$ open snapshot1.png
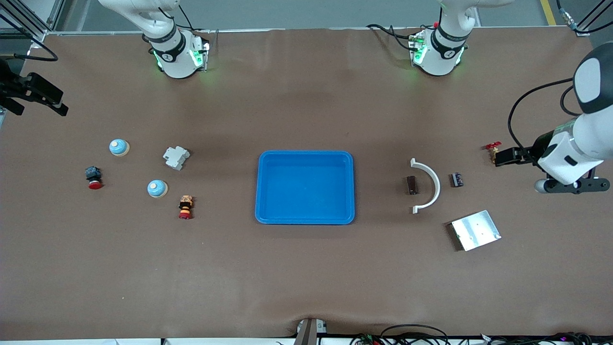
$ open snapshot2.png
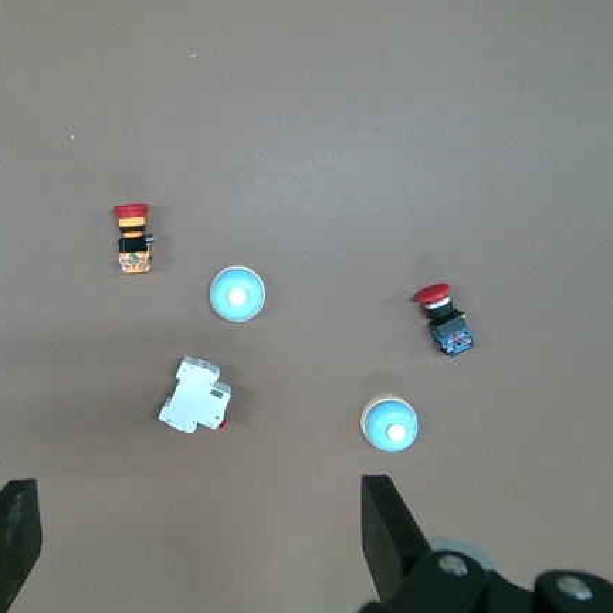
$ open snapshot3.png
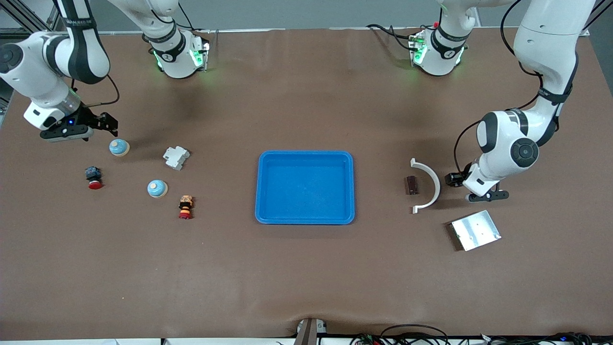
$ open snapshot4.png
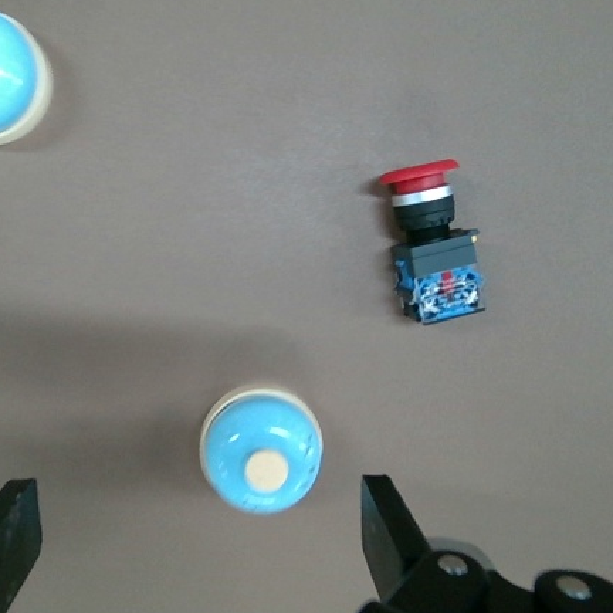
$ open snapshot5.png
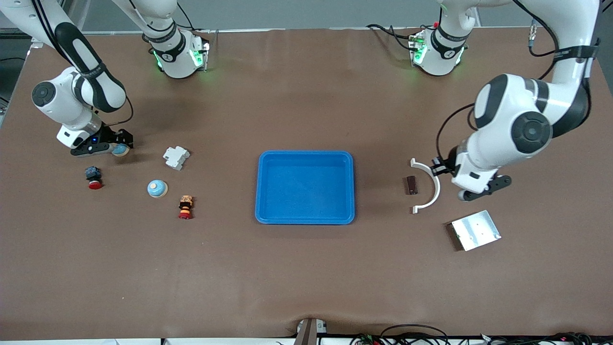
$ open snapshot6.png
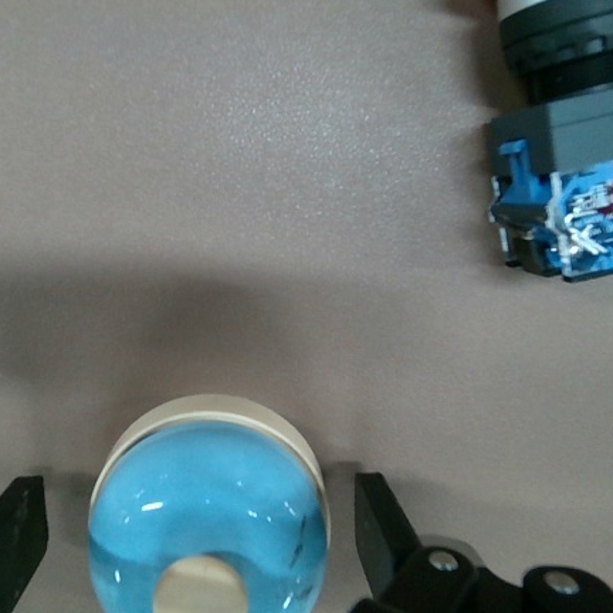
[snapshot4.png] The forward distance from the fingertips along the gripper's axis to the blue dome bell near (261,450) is 0.098 metres.
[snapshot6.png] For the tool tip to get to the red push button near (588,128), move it 0.084 metres right, 0.098 metres up and 0.041 metres back.
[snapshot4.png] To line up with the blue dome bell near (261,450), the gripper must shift right.
